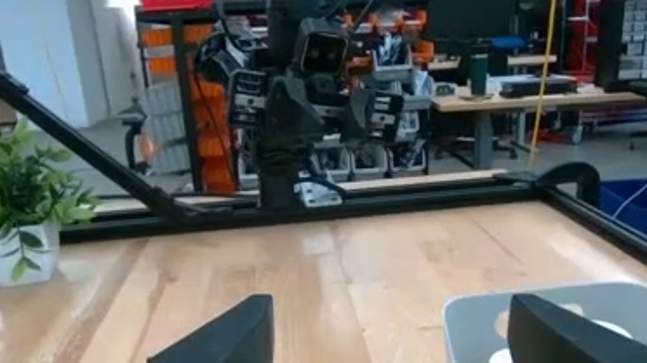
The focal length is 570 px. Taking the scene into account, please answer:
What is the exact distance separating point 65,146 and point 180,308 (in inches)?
11.78

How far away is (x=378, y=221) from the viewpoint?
2.406 ft

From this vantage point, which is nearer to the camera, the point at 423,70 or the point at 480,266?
the point at 480,266

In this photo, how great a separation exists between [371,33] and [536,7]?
2.908 meters

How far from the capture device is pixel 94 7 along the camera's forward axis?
4952 mm

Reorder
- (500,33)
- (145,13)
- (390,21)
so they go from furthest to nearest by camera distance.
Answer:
(500,33), (145,13), (390,21)

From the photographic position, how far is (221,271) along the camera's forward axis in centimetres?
61.2

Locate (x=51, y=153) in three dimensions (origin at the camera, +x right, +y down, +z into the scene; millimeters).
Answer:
(-300, -30, 625)

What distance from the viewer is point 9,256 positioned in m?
0.584

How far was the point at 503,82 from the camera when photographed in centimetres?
246.1

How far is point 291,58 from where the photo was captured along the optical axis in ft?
2.098

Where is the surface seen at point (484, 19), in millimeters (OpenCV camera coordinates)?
(1311, -1311, 4624)

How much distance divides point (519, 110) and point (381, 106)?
1.866 meters

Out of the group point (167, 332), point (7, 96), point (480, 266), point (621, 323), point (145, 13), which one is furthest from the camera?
point (145, 13)

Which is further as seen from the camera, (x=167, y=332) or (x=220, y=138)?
(x=220, y=138)

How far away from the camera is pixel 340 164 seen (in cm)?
235.6

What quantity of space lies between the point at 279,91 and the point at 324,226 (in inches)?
9.61

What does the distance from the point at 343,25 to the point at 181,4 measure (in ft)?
6.895

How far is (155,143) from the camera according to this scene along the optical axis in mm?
2761

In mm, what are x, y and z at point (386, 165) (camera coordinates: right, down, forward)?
(263, -62, 2321)

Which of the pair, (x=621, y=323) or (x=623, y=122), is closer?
(x=621, y=323)

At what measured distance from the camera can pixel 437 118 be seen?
3082mm

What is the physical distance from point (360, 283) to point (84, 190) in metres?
0.327
